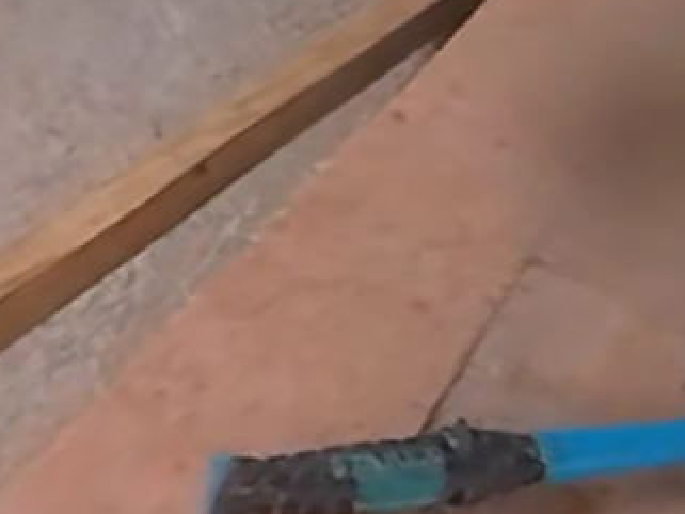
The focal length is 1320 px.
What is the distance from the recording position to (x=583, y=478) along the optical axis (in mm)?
616

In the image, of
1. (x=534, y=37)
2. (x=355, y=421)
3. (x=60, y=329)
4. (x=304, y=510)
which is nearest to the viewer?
(x=304, y=510)

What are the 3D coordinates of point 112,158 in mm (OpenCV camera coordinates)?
(-180, -77, 1040)

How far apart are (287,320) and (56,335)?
26.6 cm

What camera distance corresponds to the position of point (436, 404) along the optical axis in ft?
2.198

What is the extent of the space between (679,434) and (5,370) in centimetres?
46.3

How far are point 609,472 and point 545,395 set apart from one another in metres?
0.077

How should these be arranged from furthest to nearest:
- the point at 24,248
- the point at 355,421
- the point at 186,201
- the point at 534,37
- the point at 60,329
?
1. the point at 534,37
2. the point at 60,329
3. the point at 186,201
4. the point at 24,248
5. the point at 355,421

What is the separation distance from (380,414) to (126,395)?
0.124 m

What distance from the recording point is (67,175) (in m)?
1.034

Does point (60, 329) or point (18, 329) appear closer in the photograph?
point (18, 329)

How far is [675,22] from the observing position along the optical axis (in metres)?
1.125

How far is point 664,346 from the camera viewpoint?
71.9 cm

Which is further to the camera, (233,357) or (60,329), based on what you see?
(60,329)

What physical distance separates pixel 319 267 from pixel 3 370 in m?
0.263

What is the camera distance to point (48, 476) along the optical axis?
61.6 centimetres

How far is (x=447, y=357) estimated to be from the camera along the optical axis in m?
0.700

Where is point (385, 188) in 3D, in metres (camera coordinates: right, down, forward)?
(0.027, -0.043, 0.830)

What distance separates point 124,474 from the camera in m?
0.616

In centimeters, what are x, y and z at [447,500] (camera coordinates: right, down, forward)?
(4.7, 10.9, 60.2)

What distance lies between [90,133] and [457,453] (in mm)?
562

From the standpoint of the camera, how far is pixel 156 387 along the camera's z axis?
2.146 feet

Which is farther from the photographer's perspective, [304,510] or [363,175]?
[363,175]
